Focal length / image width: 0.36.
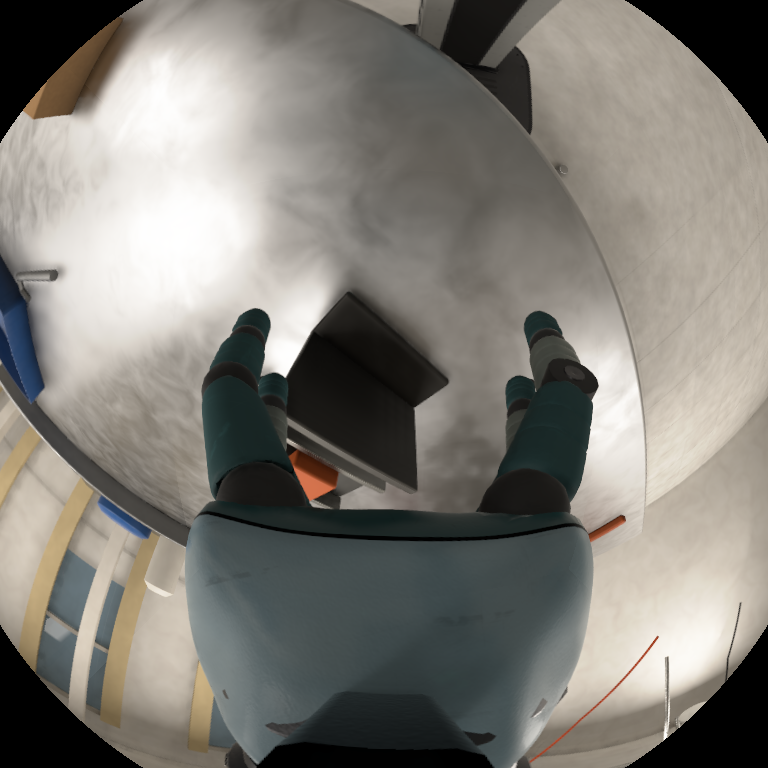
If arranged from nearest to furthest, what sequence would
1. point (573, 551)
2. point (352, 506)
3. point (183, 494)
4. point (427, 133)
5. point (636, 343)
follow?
point (573, 551), point (427, 133), point (352, 506), point (183, 494), point (636, 343)

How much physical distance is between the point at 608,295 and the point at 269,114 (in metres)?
0.307

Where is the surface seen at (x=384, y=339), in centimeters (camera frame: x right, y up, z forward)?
(0.0, 3.5, 21.5)

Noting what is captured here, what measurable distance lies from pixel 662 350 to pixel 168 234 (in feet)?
6.996

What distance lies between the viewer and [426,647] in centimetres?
2.0

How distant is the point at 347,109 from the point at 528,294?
19.1 centimetres

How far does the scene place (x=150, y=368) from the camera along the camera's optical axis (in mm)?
256

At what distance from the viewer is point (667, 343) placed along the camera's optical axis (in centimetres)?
102.7

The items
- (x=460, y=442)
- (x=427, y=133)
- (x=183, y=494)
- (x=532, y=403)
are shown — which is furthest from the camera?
(x=183, y=494)

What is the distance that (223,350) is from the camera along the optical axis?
8.3 cm

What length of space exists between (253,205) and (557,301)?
25.1 centimetres

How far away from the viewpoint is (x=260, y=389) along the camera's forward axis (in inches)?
5.01

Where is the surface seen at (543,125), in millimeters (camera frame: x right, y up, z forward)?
(584, 946, 550)

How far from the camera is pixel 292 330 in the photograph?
0.222 meters

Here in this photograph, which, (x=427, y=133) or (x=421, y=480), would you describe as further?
(x=421, y=480)

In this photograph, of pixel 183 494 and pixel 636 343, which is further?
pixel 636 343

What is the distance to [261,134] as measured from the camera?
0.393 feet

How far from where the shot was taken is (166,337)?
228 millimetres

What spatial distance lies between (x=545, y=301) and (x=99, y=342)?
1.761 feet

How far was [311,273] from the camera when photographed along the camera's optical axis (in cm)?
19.0

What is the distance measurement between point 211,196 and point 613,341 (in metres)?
0.382

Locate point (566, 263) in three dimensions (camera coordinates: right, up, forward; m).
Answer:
(0.144, 0.095, 0.168)

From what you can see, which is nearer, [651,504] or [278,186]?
[278,186]
